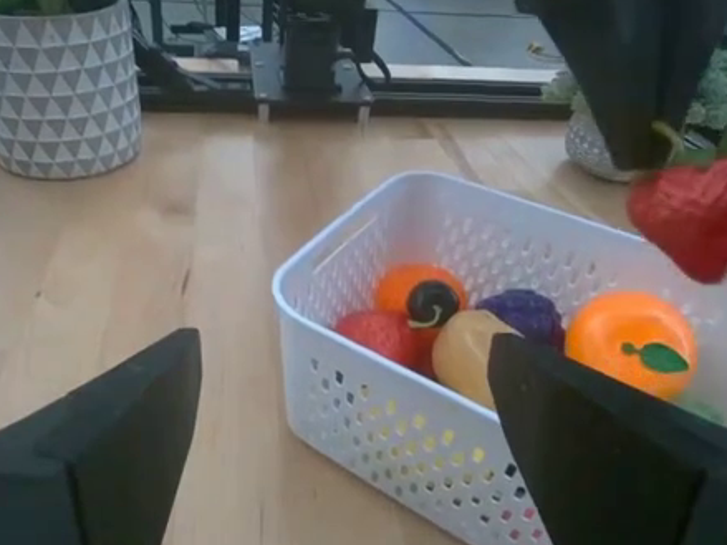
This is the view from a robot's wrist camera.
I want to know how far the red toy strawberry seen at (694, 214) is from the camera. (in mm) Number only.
162
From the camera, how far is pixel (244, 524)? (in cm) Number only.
21.9
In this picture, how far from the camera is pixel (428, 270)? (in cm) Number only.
30.5
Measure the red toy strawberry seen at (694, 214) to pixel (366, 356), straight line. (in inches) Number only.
4.2
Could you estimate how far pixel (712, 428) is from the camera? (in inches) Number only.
2.9
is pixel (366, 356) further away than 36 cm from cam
No
